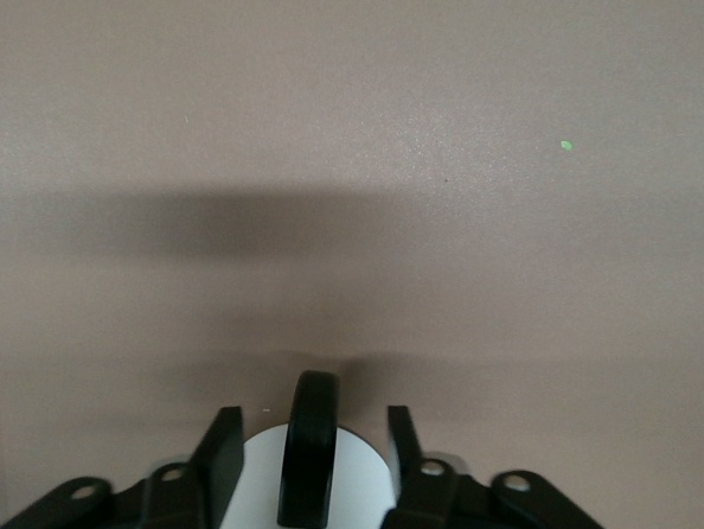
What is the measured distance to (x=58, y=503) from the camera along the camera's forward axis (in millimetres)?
101

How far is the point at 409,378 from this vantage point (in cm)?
21.0

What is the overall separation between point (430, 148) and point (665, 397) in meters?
0.157

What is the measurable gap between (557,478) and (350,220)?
6.18 inches

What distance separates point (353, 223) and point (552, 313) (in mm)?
97

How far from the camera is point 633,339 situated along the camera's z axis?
20.7cm

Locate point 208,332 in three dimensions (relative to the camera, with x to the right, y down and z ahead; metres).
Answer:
(-0.065, 0.031, 0.207)

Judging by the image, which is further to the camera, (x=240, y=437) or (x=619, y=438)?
(x=619, y=438)

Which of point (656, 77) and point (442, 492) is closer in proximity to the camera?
point (442, 492)

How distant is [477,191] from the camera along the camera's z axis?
19.7cm

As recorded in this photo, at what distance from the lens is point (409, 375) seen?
0.210m

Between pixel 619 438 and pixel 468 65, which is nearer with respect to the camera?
pixel 468 65

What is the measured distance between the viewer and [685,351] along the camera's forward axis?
0.208 metres

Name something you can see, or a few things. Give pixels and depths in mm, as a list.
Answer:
- dark handle [309, 461]: 153 mm

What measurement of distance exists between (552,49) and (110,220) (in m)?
0.201

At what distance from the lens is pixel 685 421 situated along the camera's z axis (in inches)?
8.40

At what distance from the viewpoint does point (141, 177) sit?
0.642 ft

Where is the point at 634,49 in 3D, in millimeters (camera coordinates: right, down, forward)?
(116, -88, 187)
